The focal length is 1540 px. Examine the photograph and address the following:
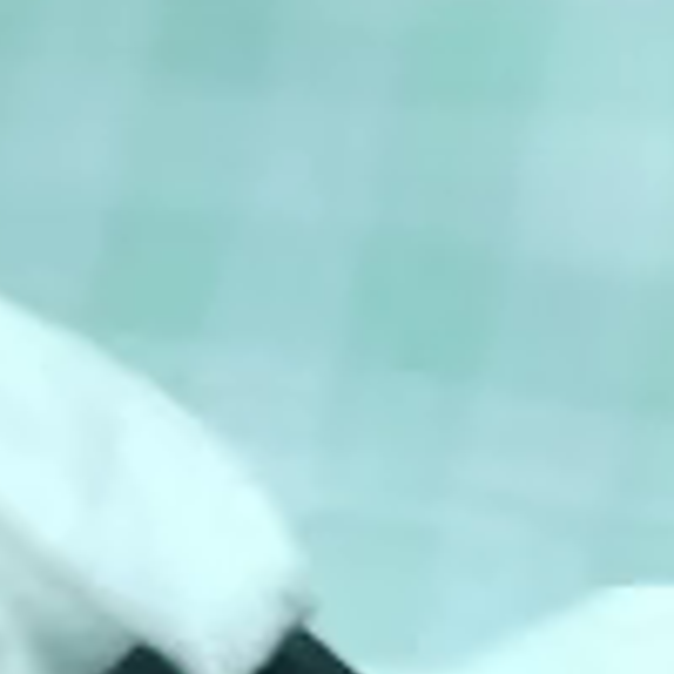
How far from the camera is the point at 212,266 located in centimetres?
43.4

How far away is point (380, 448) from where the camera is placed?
41.4 cm

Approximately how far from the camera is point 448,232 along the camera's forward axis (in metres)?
0.418

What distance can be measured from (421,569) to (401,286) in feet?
0.248

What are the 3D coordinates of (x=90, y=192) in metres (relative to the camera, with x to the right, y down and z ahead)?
(-0.072, -0.043, 0.449)

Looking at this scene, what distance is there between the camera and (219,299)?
43.2 centimetres

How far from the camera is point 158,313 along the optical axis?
436 mm

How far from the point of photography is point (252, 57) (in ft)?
1.457

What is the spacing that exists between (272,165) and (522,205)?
71 mm

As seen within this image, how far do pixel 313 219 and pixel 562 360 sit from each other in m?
0.079

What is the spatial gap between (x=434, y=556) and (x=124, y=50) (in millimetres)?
175

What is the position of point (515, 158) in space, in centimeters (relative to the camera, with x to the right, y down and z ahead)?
(4.7, -4.8, 41.8)

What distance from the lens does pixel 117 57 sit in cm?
45.6

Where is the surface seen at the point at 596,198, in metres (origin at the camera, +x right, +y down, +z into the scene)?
(0.067, -0.036, 0.411)

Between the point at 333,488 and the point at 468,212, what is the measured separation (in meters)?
0.083

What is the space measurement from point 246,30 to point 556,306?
12.3 centimetres

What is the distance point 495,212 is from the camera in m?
0.416

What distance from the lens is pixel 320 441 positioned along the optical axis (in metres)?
0.419
